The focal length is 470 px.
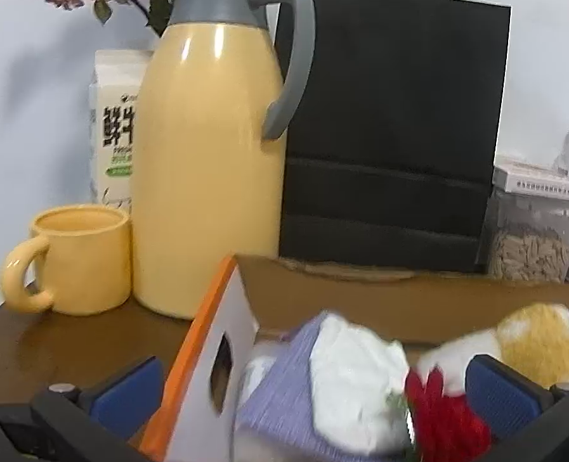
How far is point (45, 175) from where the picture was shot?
2.233 feet

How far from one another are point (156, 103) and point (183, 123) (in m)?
0.031

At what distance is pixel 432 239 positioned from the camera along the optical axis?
20.13 inches

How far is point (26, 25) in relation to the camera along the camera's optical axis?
0.620m

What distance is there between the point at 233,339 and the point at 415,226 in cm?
28.4

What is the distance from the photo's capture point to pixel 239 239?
399 millimetres

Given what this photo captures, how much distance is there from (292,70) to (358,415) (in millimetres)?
251

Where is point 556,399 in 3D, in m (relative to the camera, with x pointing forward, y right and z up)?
(0.090, 0.061, -0.038)

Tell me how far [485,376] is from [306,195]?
41.3 cm

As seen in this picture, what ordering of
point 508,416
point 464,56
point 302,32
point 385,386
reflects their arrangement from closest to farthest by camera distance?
point 508,416
point 385,386
point 302,32
point 464,56

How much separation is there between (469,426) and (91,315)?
0.333 m

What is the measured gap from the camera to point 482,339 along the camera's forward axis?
0.282 metres

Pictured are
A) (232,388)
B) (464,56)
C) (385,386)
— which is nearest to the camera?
(385,386)

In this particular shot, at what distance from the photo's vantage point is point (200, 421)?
21.1 cm

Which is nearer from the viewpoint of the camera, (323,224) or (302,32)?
(302,32)

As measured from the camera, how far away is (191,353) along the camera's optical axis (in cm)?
22.5

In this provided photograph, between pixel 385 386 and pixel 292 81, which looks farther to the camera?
pixel 292 81

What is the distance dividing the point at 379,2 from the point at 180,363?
0.429m

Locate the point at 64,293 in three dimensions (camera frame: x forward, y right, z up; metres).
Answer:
(0.386, -0.196, -0.054)

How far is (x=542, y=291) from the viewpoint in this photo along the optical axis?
36.2 centimetres

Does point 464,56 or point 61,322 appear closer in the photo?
point 61,322

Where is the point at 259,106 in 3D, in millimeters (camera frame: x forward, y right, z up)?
(373, -21, 101)

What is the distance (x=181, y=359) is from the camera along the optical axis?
0.217 meters
